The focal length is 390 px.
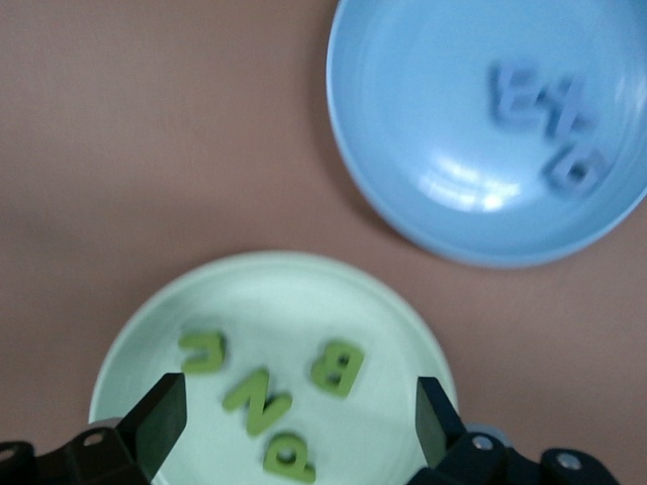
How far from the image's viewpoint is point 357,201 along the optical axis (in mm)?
213

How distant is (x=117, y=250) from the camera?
21.1cm

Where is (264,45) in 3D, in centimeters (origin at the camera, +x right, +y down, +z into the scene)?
(-3.3, -10.7, 20.7)

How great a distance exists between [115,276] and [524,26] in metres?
0.260

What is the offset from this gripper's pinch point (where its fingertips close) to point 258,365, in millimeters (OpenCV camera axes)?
(-27, 2, 47)

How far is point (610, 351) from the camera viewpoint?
0.741 feet

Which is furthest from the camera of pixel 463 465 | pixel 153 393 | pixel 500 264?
pixel 500 264

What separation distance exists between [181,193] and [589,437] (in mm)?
273

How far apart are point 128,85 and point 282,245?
0.384 ft

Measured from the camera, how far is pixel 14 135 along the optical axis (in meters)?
0.205

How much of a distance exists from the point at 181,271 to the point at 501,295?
17.8cm

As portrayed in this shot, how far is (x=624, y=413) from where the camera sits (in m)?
0.229

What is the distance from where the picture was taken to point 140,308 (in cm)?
21.3

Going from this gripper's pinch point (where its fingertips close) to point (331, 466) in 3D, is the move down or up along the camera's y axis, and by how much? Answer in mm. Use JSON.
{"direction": "down", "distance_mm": 60}

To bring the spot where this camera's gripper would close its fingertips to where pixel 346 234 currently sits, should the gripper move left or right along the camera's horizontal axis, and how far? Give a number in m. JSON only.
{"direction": "right", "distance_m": 0.021}

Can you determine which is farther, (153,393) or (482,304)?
(482,304)

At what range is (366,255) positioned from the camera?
0.215 m

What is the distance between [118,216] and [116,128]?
4.7cm

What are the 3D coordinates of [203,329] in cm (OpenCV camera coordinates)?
(-6.5, 4.4, 20.7)

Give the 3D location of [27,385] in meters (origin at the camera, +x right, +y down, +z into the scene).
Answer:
(-0.164, 0.076, 0.213)

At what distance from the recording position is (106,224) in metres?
0.210

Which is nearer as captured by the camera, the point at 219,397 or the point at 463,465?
the point at 463,465

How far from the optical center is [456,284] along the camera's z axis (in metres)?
0.218

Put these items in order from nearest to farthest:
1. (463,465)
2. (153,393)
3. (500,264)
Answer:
(463,465), (153,393), (500,264)

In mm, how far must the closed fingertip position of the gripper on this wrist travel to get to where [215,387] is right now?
70

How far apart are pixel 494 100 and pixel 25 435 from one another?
1.038ft

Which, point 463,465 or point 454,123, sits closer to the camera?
point 463,465
